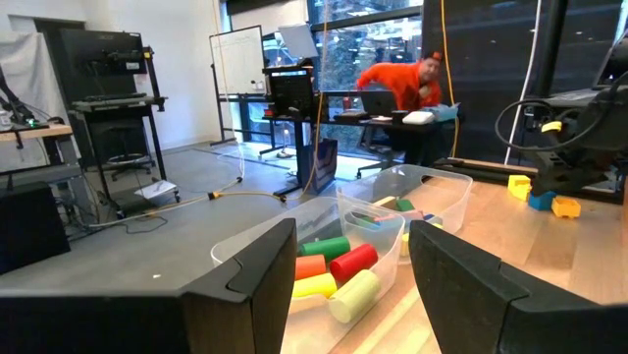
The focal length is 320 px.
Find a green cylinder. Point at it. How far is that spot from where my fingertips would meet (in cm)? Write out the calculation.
Where the fingertips would meet: at (346, 236), depth ≈ 11.0 cm
Green cylinder: at (332, 247), depth ≈ 41.1 cm
Ahead = object depth - fingertip depth = 41.1 - 11.0 = 30.1 cm
Right of the fingertips ≈ 1.0 cm
Down from the fingertips ≈ 6.7 cm
Straight-line distance = √(ahead² + right² + down²) = √(30.1² + 1.0² + 6.7²) = 30.9 cm
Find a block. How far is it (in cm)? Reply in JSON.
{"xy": [565, 206], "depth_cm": 52.9}
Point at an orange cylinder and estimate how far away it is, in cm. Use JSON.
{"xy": [310, 264], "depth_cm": 37.8}
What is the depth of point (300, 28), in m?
3.395
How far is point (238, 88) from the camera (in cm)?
414.7
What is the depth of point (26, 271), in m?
2.008
